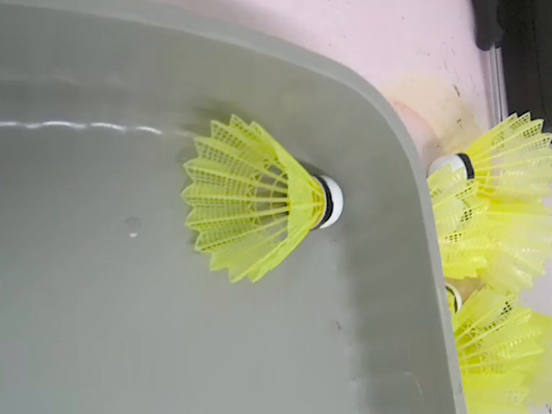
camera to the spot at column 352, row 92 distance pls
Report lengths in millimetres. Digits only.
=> 244
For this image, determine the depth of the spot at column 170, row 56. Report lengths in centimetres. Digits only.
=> 21.1
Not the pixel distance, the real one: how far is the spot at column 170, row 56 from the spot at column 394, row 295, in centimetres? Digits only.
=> 14.6
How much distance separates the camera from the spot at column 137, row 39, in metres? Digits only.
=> 0.199
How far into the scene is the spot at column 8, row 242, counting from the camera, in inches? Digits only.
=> 8.2
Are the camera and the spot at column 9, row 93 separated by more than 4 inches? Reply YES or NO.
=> YES.
